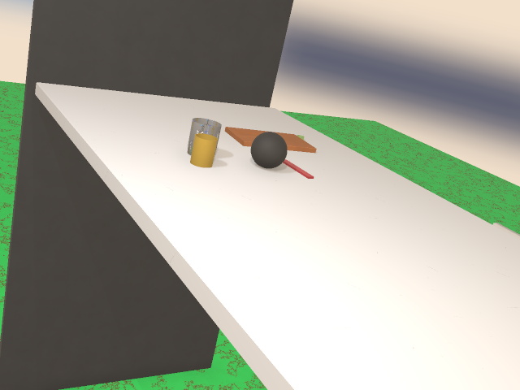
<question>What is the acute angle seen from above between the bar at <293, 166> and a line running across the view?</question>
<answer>59 deg.</answer>
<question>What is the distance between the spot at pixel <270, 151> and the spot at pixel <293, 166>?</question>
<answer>0.10 m.</answer>
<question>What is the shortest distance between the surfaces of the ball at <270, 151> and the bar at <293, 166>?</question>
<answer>0.03 m.</answer>
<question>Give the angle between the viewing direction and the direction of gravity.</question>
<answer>72 deg.</answer>
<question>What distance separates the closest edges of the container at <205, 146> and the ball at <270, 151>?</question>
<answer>0.08 m.</answer>
